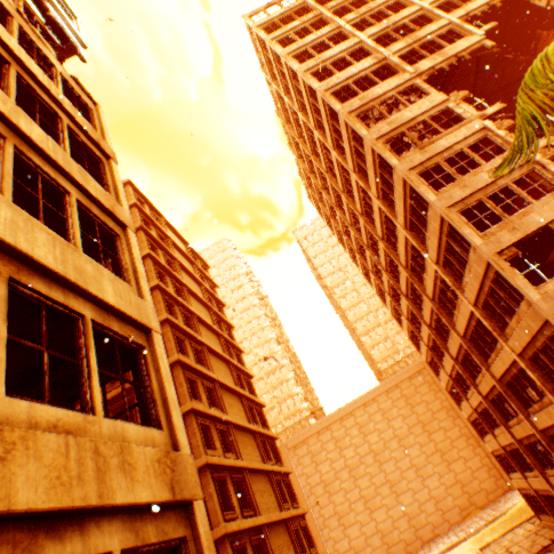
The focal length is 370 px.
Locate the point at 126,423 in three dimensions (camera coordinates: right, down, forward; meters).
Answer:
(-2.02, 1.96, 5.31)

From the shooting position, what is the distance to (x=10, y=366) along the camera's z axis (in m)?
6.92

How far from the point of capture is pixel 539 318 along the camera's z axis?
13.3m

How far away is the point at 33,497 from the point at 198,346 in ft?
80.5

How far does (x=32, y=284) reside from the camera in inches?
195

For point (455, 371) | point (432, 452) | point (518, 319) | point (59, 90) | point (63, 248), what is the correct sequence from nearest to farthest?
point (63, 248)
point (59, 90)
point (518, 319)
point (455, 371)
point (432, 452)

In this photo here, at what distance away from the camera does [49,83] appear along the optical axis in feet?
29.5

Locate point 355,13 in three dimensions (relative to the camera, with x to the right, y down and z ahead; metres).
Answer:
(6.02, -20.04, 25.88)

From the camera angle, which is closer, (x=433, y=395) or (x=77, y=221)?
(x=77, y=221)

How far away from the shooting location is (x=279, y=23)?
28630 millimetres

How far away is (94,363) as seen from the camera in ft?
17.4

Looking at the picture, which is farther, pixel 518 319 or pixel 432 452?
pixel 432 452

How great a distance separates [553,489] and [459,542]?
2084 cm

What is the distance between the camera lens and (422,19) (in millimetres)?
24757

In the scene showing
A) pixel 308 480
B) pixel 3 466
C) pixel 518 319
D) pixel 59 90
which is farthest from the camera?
pixel 308 480

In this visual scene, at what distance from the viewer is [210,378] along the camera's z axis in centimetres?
2626

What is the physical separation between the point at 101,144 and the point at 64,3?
11.9m

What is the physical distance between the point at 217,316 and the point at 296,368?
47511mm

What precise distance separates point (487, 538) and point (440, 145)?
122 ft

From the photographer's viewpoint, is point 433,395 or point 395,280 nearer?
point 395,280

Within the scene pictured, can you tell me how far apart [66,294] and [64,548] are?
10.3 ft

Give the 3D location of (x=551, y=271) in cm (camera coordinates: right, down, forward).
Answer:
(1677, -39, 2115)

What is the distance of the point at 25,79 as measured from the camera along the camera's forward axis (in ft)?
26.7
